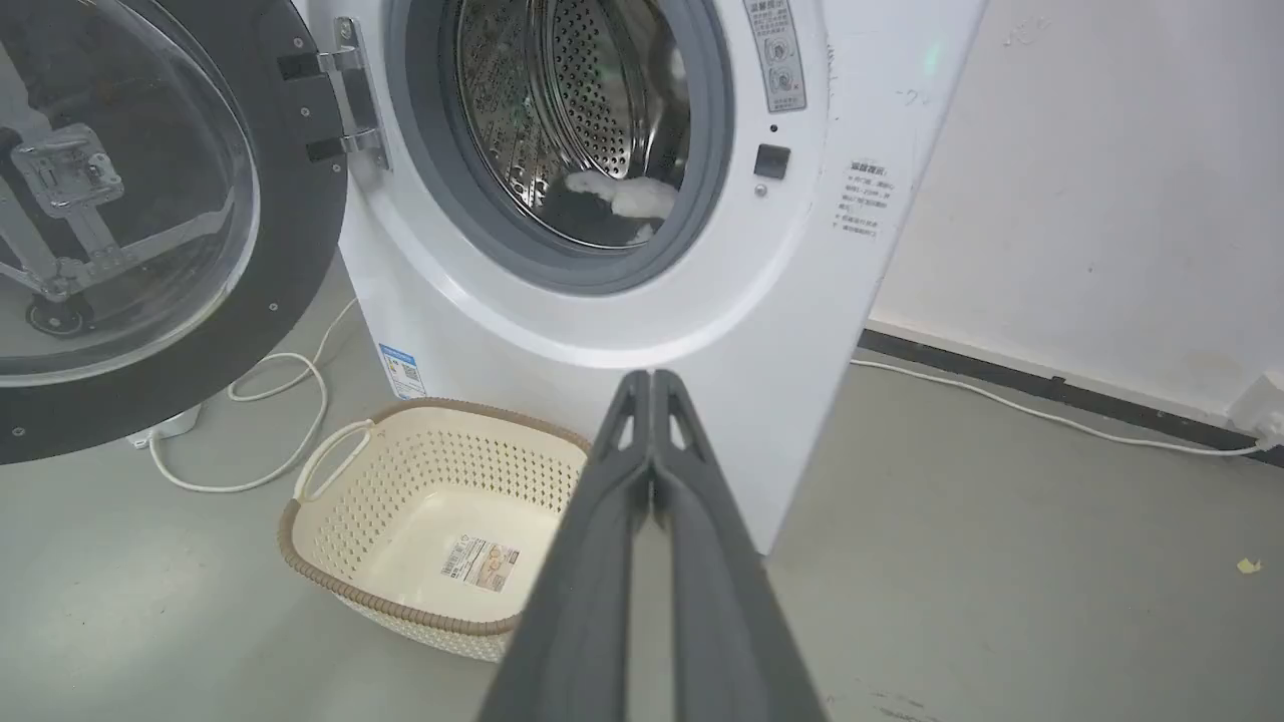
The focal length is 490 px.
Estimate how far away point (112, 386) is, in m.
0.39
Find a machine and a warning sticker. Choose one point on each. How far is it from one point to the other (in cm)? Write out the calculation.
Machine: pixel (604, 176), depth ≈ 63.2 cm
Warning sticker: pixel (478, 563), depth ≈ 59.8 cm
Offset in the image plane ≈ 50.6 cm
Depth offset = 63.2 - 59.8 = 3.4 cm
Distance = √(offset in the image plane² + depth offset²) = √(50.6² + 3.4²) = 50.7 cm
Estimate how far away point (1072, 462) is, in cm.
75.4
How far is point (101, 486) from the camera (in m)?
0.67
